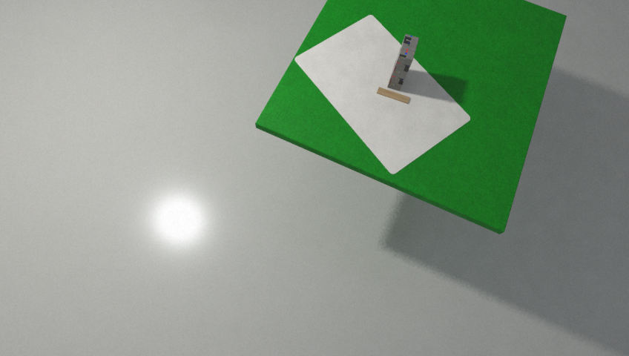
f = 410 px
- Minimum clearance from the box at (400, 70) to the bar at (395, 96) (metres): 0.009
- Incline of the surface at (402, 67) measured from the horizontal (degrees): 90
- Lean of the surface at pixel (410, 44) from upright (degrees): 90
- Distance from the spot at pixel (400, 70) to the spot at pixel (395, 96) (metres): 0.091
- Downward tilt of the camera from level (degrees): 69
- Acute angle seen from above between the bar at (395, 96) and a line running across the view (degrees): 20
